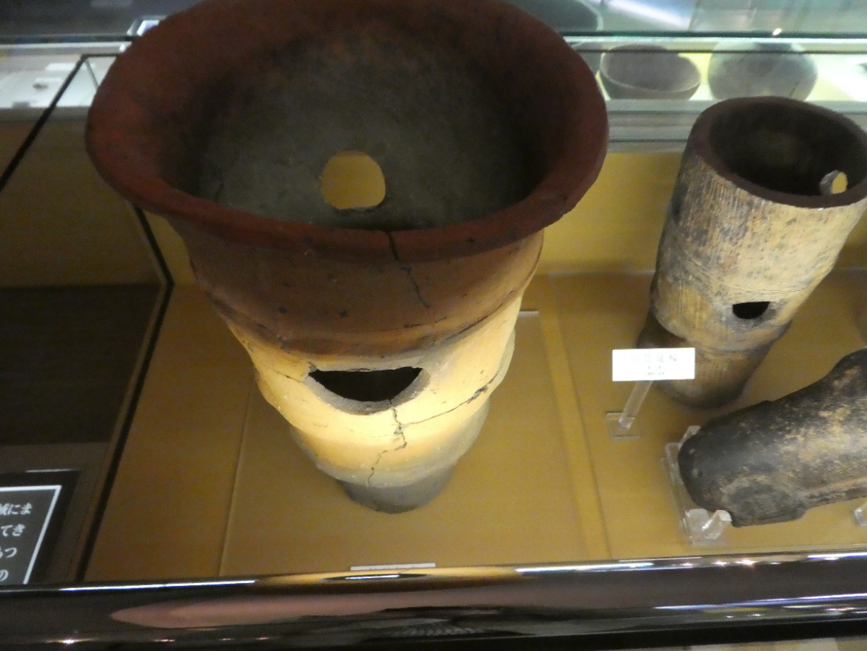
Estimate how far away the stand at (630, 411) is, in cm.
81.5
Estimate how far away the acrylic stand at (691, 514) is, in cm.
78.2
